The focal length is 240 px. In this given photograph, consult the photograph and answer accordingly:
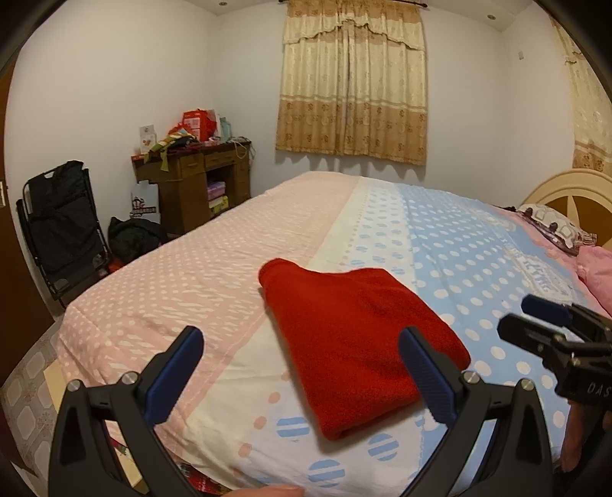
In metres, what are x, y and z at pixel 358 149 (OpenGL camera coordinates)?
(0.568, 1.056, -1.992)

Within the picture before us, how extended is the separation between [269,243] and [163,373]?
42.2cm

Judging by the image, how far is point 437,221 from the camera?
74.0 cm

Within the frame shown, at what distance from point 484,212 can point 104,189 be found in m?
2.60

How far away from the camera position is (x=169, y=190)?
1522 millimetres

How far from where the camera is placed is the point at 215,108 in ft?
7.38

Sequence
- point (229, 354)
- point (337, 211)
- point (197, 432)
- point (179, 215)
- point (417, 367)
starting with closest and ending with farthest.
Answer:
1. point (417, 367)
2. point (197, 432)
3. point (229, 354)
4. point (337, 211)
5. point (179, 215)

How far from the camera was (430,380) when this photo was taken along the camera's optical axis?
6.8 centimetres

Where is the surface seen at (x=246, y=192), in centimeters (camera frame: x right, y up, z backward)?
(-57.5, 75.0, -246.1)

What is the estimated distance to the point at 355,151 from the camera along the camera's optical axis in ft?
6.63

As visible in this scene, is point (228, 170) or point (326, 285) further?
point (228, 170)

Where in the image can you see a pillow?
(555, 228)

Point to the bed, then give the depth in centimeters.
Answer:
[459, 245], 53.2 centimeters

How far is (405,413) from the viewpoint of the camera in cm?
15.0

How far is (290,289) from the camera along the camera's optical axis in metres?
0.26

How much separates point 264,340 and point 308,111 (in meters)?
2.32

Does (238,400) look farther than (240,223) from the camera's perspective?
No

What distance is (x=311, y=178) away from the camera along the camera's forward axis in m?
1.24

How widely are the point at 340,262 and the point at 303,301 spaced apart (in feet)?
0.66

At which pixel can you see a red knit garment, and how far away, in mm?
(356,340), 187 mm
